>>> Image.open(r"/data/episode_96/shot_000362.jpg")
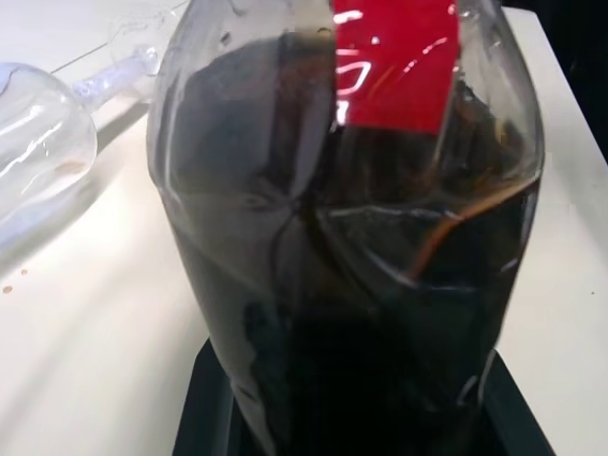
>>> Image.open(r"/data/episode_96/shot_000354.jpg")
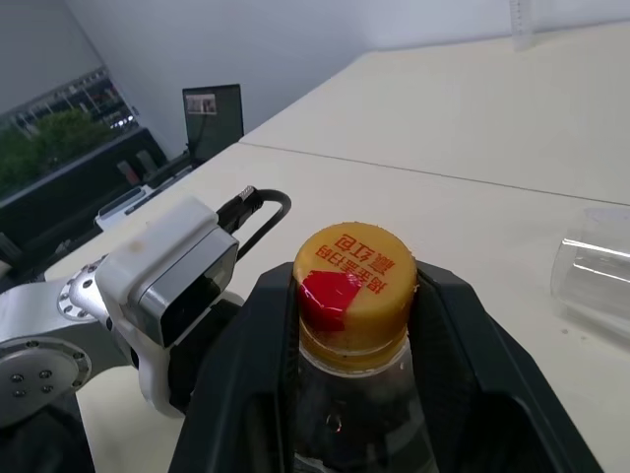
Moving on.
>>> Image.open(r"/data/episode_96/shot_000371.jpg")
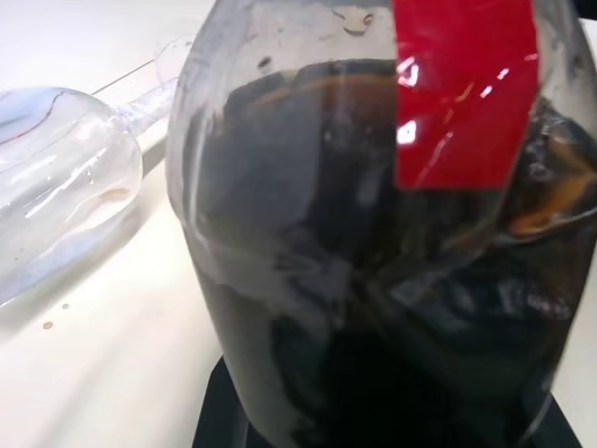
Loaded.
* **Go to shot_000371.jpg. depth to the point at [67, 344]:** 6.5in.
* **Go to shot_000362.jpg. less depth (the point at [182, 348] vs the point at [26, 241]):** The point at [182, 348].
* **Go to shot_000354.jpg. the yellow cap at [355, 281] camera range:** 3.3in.
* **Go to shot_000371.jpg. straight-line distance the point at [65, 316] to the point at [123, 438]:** 2.4in.
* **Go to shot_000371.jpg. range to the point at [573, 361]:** 6.3in.
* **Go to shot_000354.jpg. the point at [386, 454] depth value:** 4.5in.
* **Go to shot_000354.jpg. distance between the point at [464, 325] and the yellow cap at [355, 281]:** 0.9in.
